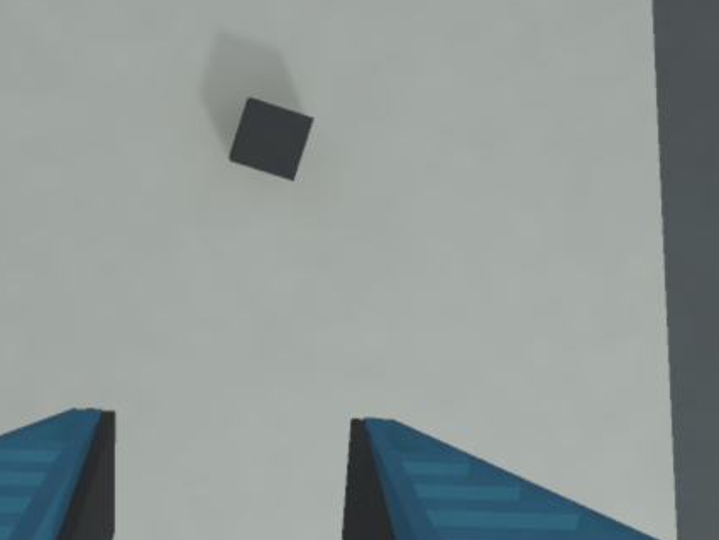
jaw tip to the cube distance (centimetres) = 23
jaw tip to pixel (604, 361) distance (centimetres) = 31
